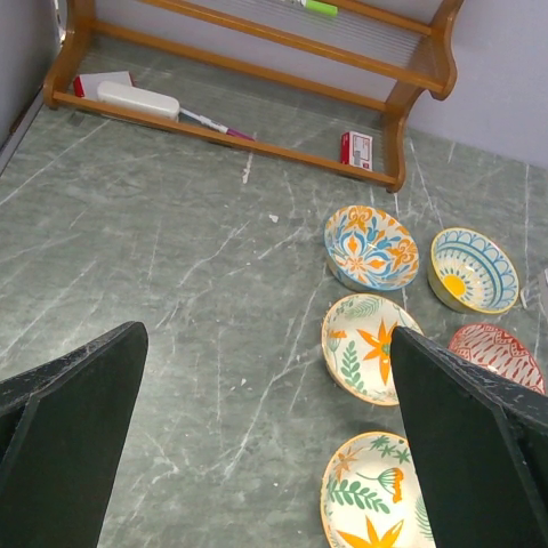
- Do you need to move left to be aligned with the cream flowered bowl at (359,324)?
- nope
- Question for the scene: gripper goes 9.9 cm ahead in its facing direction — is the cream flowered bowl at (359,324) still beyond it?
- yep
